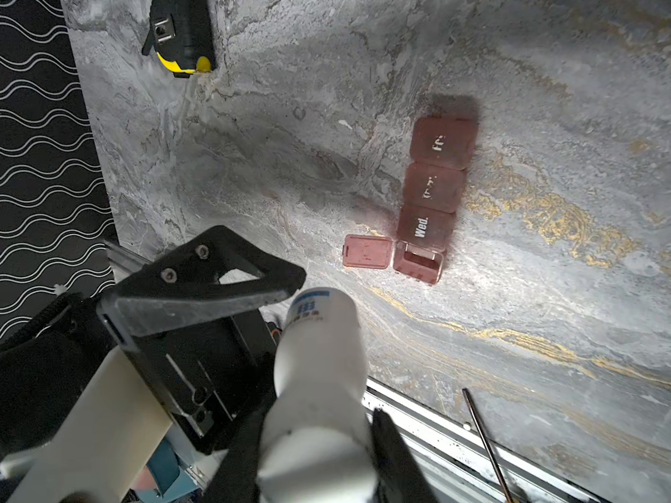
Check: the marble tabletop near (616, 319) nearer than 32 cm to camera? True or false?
true
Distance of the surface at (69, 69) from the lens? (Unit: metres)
Around 0.540 m.
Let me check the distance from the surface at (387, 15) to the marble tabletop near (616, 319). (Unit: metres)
Approximately 0.247 m.
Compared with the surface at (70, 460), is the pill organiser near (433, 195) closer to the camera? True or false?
false
